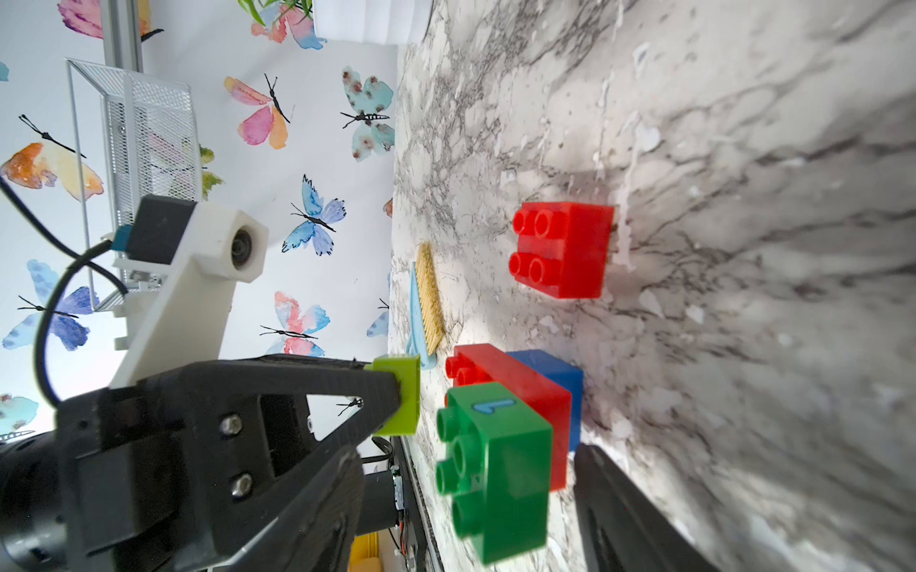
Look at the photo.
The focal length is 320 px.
- How much more forward travel do the fingers need to be level with the blue brick at (539, 360)? (Unit: mm) Answer in JSON.
- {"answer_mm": 49}
- Give the lateral move that would center the gripper on the green brick at (494, 469). (Unit: mm) Answer in JSON. Count right as positive.
- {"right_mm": 8}
- Does the long red studded plastic brick at (478, 364) lie closer than 90mm to the tips of the claw? Answer in JSON.
- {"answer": true}
